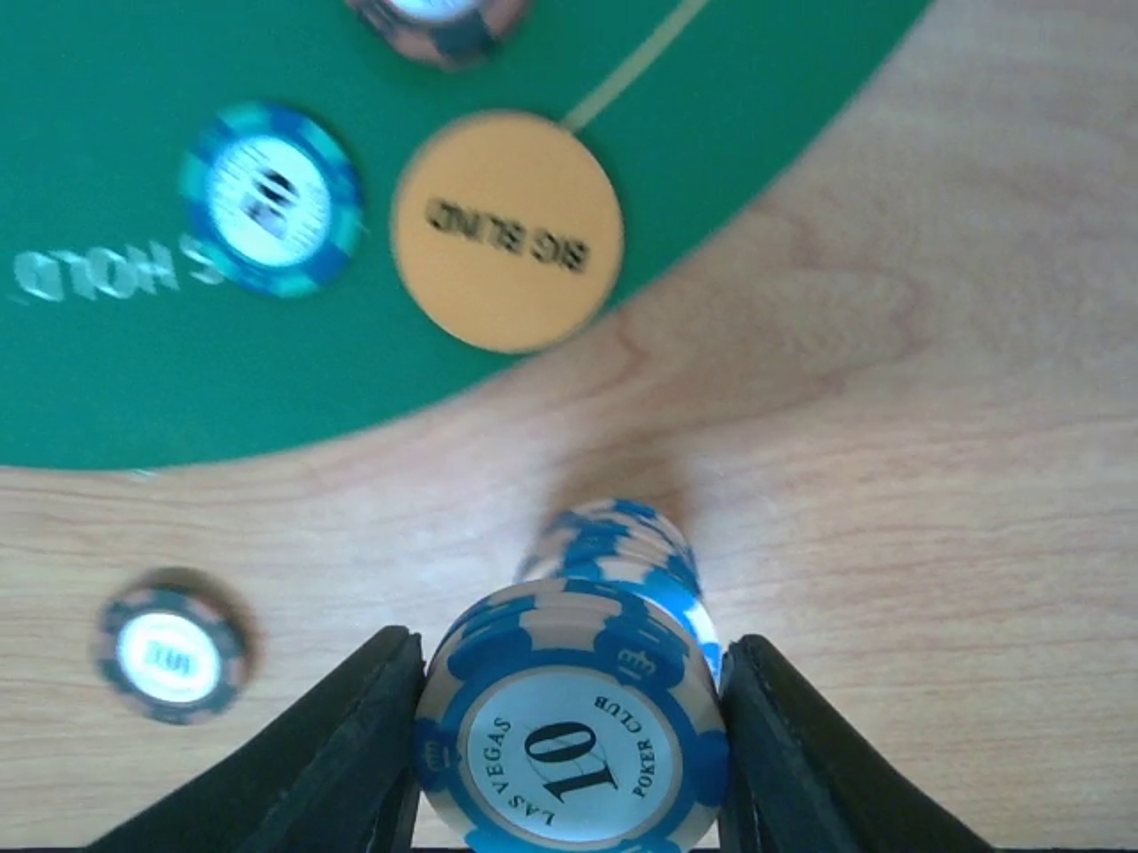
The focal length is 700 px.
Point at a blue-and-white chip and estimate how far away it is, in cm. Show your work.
Location: (271, 187)
Edges: (204, 132), (342, 270)
Apparent size = √((342 − 204)² + (270 − 132)²) = 195 px
Actual size ≈ 4.2 cm
Depth = focal length × actual size / apparent size = 700 × 4.2 / 195 = 15.1 cm
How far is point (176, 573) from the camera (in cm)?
18.2
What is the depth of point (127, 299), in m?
0.165
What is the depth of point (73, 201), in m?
0.160
